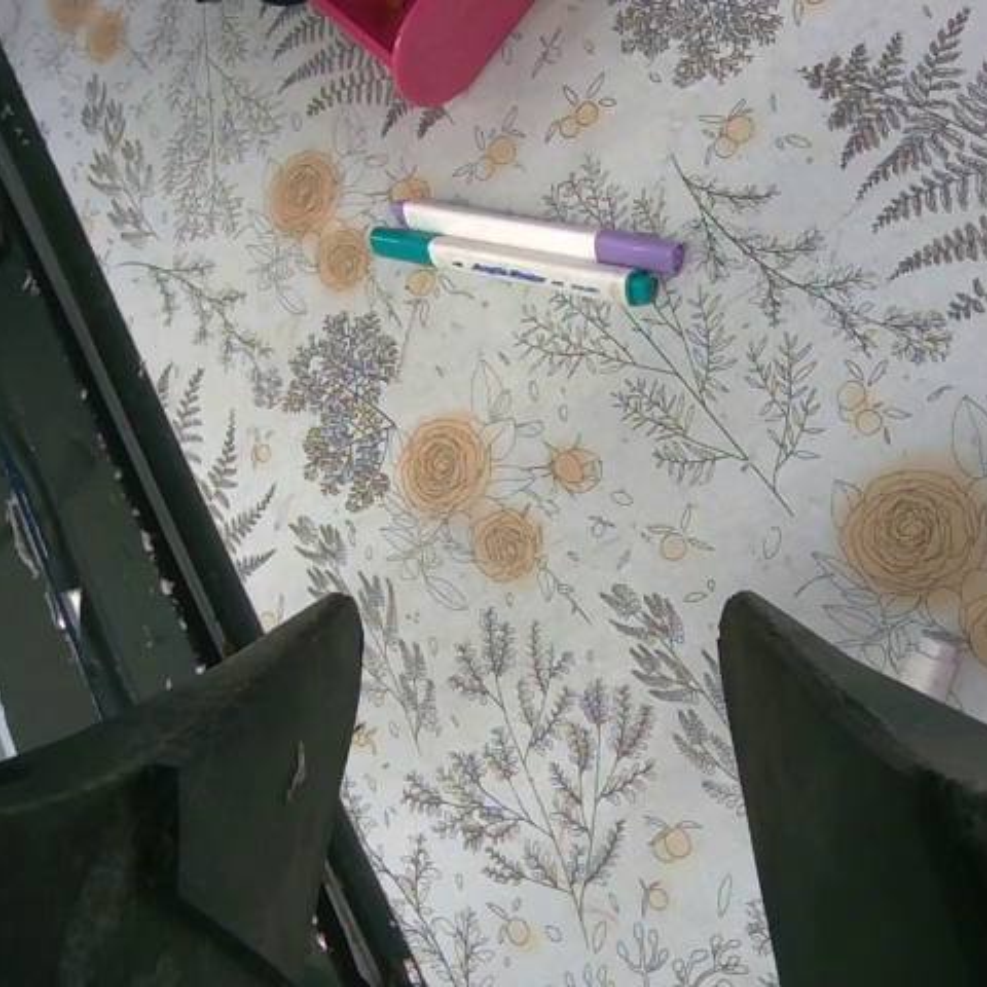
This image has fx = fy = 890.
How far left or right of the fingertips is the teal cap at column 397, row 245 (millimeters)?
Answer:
left by 58 millimeters
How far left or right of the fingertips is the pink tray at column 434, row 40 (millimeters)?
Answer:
left by 40 millimeters
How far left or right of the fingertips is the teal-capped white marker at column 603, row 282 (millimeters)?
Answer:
right by 22 millimeters
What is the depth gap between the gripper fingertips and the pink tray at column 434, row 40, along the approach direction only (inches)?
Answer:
about 10.4 inches
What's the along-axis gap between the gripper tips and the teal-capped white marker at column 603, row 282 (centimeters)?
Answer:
about 18.4 centimeters
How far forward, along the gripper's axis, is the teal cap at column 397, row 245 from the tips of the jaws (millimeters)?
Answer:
about 227 millimeters
